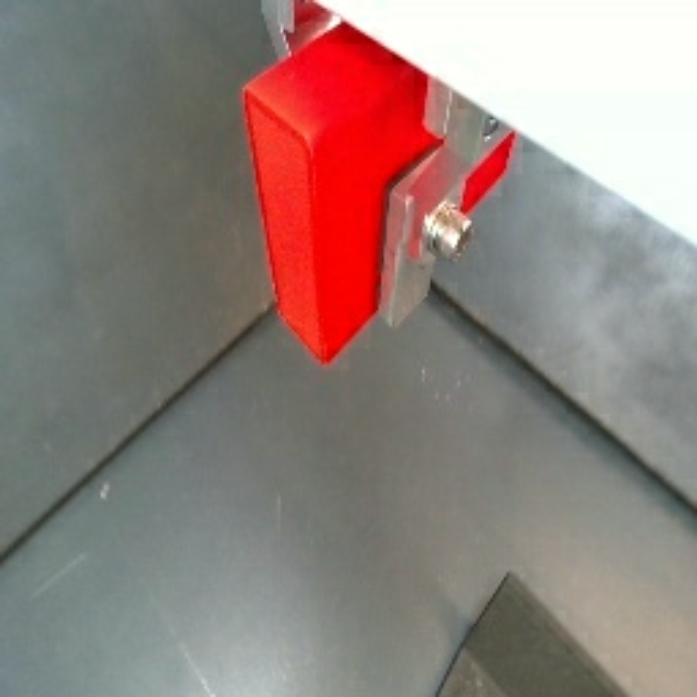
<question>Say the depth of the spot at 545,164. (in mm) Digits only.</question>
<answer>298</answer>
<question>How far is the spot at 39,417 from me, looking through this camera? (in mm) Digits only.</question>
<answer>240</answer>
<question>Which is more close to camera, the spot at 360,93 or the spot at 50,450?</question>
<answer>spot at 360,93</answer>
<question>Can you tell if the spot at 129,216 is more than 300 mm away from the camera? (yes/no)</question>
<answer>No</answer>
